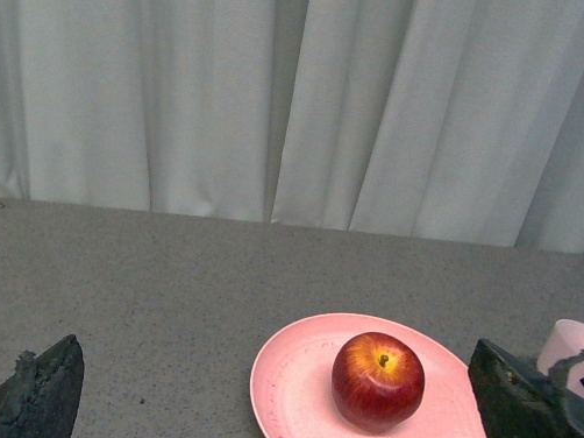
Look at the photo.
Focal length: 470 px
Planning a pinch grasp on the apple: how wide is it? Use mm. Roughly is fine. 81 mm
